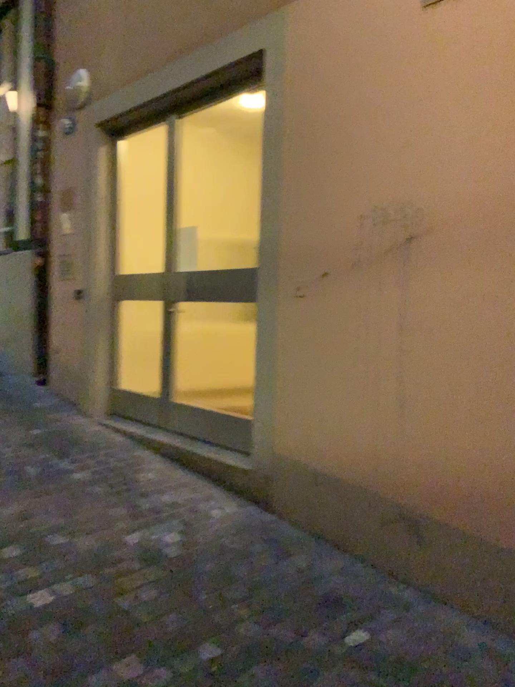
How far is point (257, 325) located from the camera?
292 centimetres

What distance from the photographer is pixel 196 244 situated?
3.82m

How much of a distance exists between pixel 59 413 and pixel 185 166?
6.77ft

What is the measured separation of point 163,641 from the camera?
189 centimetres

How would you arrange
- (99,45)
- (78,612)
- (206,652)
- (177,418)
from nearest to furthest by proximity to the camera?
(206,652) < (78,612) < (177,418) < (99,45)

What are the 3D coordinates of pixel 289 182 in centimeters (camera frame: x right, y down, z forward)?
(17, -76, 284)

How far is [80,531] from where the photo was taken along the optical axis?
2580 mm

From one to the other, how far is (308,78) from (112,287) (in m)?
2.34

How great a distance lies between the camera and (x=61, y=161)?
4355 millimetres

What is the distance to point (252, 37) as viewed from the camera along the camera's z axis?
3.20m

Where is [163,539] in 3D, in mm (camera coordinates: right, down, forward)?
(-417, 913, 2568)

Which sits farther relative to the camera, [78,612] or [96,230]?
[96,230]

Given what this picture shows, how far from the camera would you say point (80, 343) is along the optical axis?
4383 millimetres

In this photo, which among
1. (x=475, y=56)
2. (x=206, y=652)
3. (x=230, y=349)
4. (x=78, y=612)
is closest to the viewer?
(x=206, y=652)

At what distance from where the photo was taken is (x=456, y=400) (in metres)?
2.24

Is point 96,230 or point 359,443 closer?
point 359,443

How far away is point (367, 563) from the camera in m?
2.50

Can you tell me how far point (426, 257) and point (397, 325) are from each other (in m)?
0.30

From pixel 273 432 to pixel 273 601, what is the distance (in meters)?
0.88

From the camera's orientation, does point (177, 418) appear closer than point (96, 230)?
Yes

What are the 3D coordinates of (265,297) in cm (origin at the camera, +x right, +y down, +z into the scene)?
(5, -19, 290)

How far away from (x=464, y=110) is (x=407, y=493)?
1.53m

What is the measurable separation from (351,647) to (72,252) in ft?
11.2
